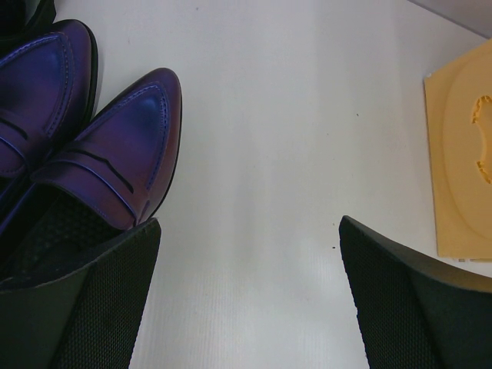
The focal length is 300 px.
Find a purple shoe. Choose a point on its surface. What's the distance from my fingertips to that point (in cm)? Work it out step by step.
Where the fingertips would meet: pixel (246, 223), depth ≈ 14.9 cm
Purple shoe: pixel (108, 180), depth ≈ 24.5 cm
Ahead = object depth − fingertip depth = 24.5 − 14.9 = 9.6 cm
Right of the fingertips ≈ -11.4 cm
Down from the fingertips ≈ -2.3 cm
Distance = √(ahead² + right² + down²) = √(9.6² + (-11.4)² + (-2.3)²) = 15.1 cm
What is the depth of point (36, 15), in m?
0.301
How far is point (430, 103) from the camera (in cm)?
57.4
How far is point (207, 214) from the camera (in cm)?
35.9
